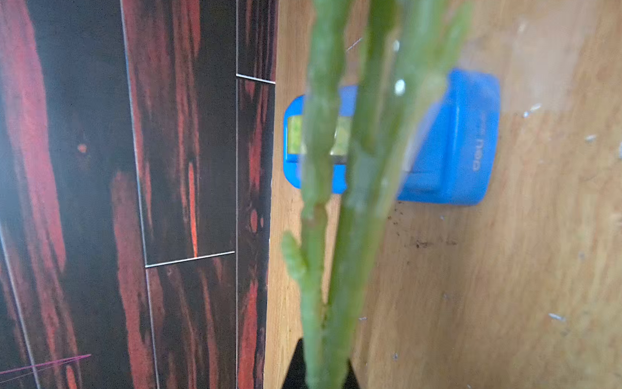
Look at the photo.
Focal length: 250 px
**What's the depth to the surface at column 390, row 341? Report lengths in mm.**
152 mm

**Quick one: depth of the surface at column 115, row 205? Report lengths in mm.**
279 mm

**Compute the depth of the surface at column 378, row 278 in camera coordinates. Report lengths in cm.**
15.9 cm

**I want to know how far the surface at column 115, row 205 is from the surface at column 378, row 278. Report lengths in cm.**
28.6 cm

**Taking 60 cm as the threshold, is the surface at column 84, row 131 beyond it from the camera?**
no

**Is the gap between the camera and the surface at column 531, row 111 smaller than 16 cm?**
yes

